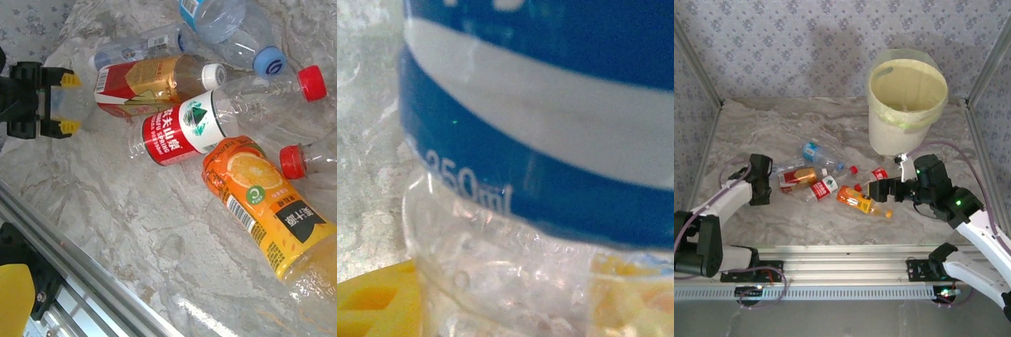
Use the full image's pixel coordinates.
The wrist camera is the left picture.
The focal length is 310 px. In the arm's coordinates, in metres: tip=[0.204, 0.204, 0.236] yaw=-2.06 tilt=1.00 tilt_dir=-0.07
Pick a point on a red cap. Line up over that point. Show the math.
Red cap: pixel (312, 84)
Going straight down, the gripper lands at: (318, 290)
Error right in the image ≈ 0.030 m
Error up in the image ≈ 0.172 m
Image right, in the arm's axes = (cos(yaw), sin(yaw)) = (cos(-2.06), sin(-2.06)) = (-0.470, -0.883)
Image up, in the arm's axes = (-sin(yaw), cos(yaw)) = (0.883, -0.470)
Move = error right × image right + error up × image up = 0.030 × (-0.470, -0.883) + 0.172 × (0.883, -0.470) = (0.138, -0.107) m
New position = tip + move = (0.204, 0.204) + (0.138, -0.107) = (0.342, 0.097) m
Distance to move = √(0.138² + (-0.107)²) = 0.175 m
Lined up already (within 0.02 m)? 0.175 ≥ 0.02, so no
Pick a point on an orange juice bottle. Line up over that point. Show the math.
Orange juice bottle: pixel (271, 207)
Going straight down, the gripper lands at: (318, 290)
Error right in the image ≈ -0.020 m
Error up in the image ≈ 0.063 m
Image right, in the arm's axes = (cos(yaw), sin(yaw)) = (cos(-2.06), sin(-2.06)) = (-0.470, -0.883)
Image up, in the arm's axes = (-sin(yaw), cos(yaw)) = (0.883, -0.470)
Move = error right × image right + error up × image up = -0.020 × (-0.470, -0.883) + 0.063 × (0.883, -0.470) = (0.065, -0.012) m
New position = tip + move = (0.204, 0.204) + (0.065, -0.012) = (0.269, 0.192) m
Distance to move = √(0.065² + (-0.012)²) = 0.066 m
Lined up already (within 0.02 m)? 0.066 ≥ 0.02, so no
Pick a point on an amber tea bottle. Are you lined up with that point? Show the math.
Amber tea bottle: pixel (149, 84)
Going straight down, the gripper lands at: (318, 290)
Error right in the image ≈ -0.142 m
Error up in the image ≈ 0.235 m
Image right, in the arm's axes = (cos(yaw), sin(yaw)) = (cos(-2.06), sin(-2.06)) = (-0.470, -0.883)
Image up, in the arm's axes = (-sin(yaw), cos(yaw)) = (0.883, -0.470)
Move = error right × image right + error up × image up = -0.142 × (-0.470, -0.883) + 0.235 × (0.883, -0.470) = (0.274, 0.015) m
New position = tip + move = (0.204, 0.204) + (0.274, 0.015) = (0.478, 0.219) m
Distance to move = √(0.274² + 0.015²) = 0.274 m
Lined up (within 0.02 m)? 0.274 ≥ 0.02, so no
